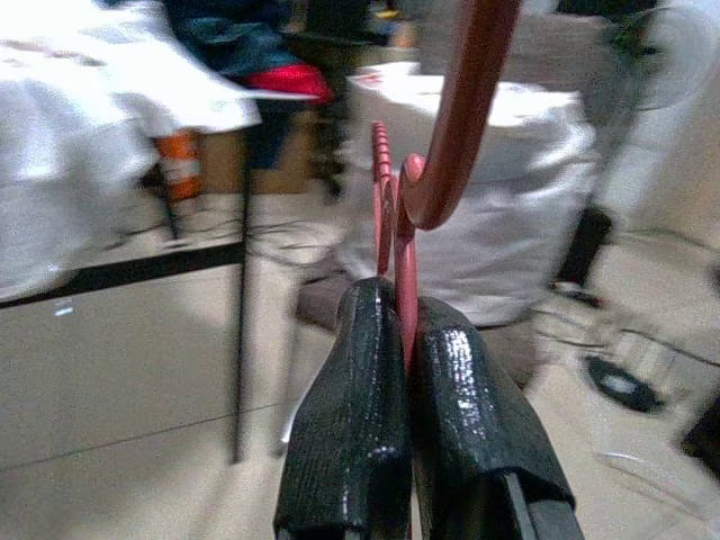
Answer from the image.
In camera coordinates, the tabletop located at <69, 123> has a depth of 41.9 centimeters.
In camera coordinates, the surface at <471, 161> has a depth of 6.2 centimeters.
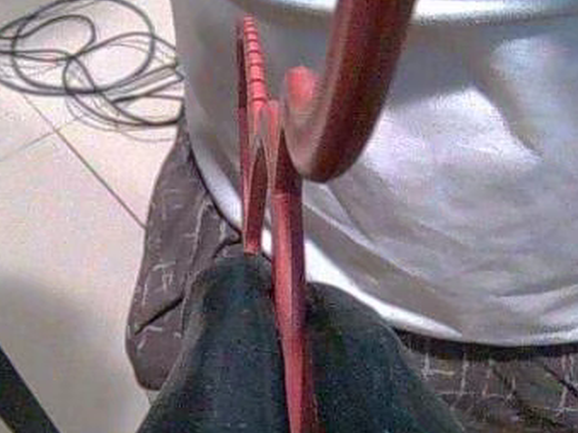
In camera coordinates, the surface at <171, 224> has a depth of 47.9 centimeters.
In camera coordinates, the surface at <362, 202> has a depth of 35.0 centimeters.
